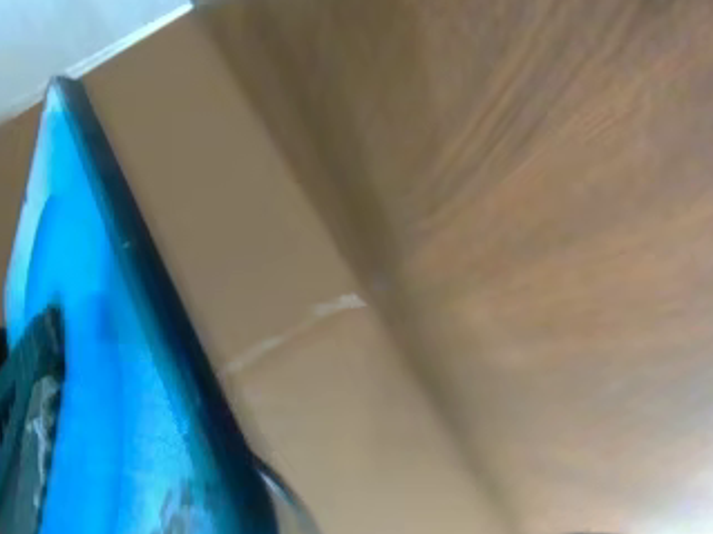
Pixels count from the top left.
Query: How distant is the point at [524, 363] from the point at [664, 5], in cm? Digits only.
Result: 31.6
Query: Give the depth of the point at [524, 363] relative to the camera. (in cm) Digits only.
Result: 50.8
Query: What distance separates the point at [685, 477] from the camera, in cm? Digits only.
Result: 37.6
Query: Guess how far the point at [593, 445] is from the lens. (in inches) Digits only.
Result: 18.5
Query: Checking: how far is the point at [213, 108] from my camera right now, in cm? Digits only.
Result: 87.7
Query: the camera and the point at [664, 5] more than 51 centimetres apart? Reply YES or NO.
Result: NO
